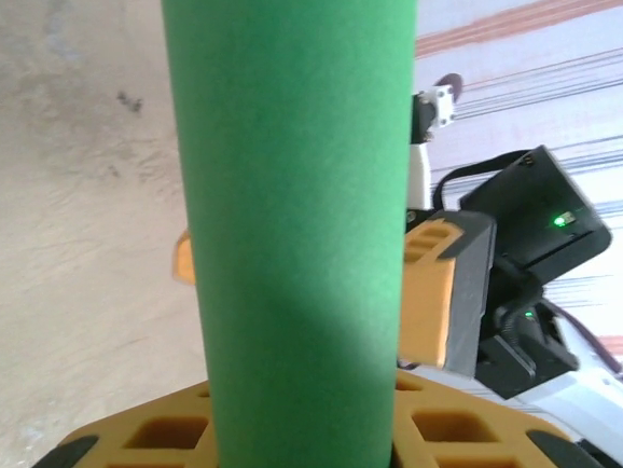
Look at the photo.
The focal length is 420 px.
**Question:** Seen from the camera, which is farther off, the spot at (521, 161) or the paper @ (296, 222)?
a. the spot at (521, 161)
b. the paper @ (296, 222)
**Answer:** a.

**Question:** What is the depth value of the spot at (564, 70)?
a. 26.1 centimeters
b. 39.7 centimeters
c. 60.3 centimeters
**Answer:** c.

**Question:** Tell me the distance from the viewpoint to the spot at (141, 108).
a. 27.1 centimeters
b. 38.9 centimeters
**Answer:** b.

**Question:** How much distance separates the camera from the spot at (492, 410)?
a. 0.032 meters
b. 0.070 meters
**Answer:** b.

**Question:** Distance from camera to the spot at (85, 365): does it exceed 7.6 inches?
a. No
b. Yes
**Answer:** b.

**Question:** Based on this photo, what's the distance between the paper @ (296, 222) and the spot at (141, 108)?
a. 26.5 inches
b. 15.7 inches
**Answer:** b.

